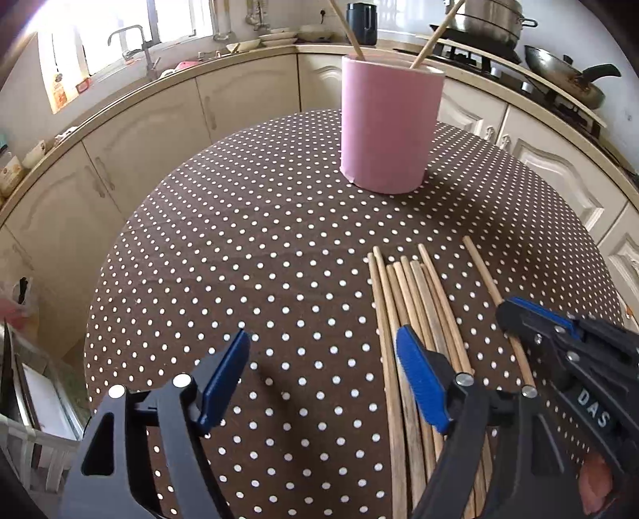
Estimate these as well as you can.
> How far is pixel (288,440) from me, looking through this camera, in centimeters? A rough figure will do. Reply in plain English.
The range from the camera to pixel (288,440) is 10 cm.
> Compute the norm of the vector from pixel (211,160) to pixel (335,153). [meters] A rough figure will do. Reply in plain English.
The straight-line distance between pixel (211,160) and pixel (335,153) is 0.15 m.
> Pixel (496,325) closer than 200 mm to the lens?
Yes.
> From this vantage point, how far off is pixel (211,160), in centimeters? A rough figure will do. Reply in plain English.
Pixel (211,160) sits 25 cm from the camera.
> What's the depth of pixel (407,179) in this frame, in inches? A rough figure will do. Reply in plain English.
The camera is separated from pixel (407,179) by 8 in.
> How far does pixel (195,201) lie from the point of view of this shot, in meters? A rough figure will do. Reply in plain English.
The camera is separated from pixel (195,201) by 0.21 m.
